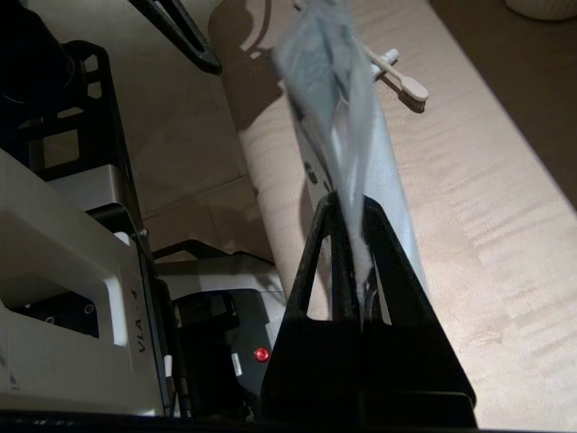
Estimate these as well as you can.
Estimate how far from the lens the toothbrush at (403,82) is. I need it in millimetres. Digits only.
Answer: 299
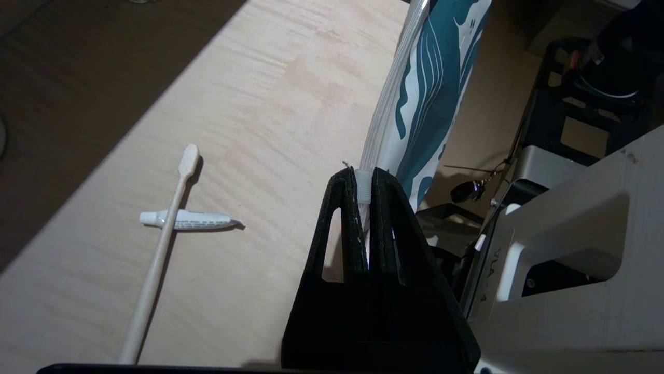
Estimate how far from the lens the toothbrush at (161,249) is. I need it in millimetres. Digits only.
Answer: 229
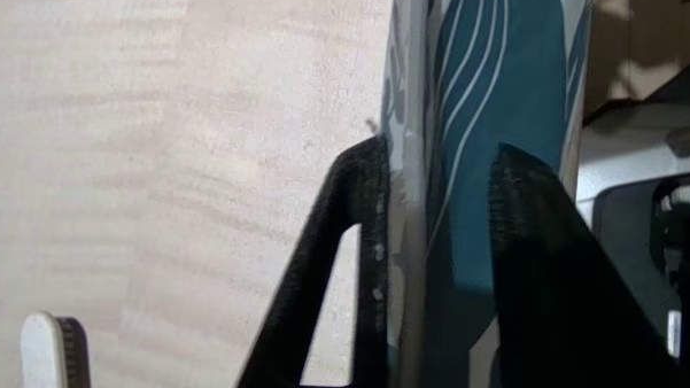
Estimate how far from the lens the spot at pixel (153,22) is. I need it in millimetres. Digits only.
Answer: 248
